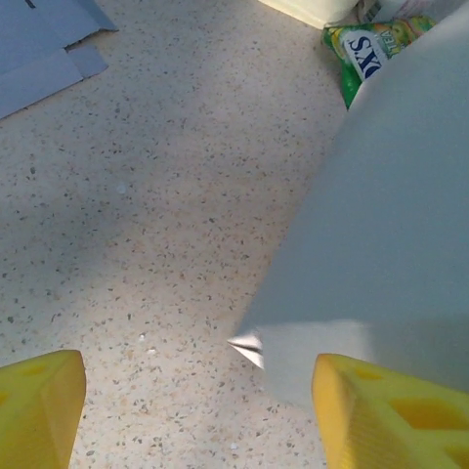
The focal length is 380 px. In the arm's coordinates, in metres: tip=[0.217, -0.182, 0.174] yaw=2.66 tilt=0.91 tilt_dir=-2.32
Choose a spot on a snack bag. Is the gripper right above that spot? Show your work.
Snack bag: at (363, 48)
Going straight down, the gripper lands at: (117, 384)
Offset right in the image ≈ 0.220 m
Offset up in the image ≈ 0.324 m
Image right, in the arm's axes = (cos(yaw), sin(yaw)) = (cos(2.66), sin(2.66)) = (-0.886, 0.463)
Image up, in the arm's axes = (-sin(yaw), cos(yaw)) = (-0.463, -0.886)
Move = offset right · image right + offset up · image up = 0.220 · (-0.886, 0.463) + 0.324 · (-0.463, -0.886) = (-0.345, -0.185) m
Goal = tip + move = (0.217, -0.182) + (-0.345, -0.185) = (-0.128, -0.367) m
Distance to move = √((-0.345)² + (-0.185)²) = 0.391 m
Lined up (within 0.02 m)? 0.391 ≥ 0.02, so no
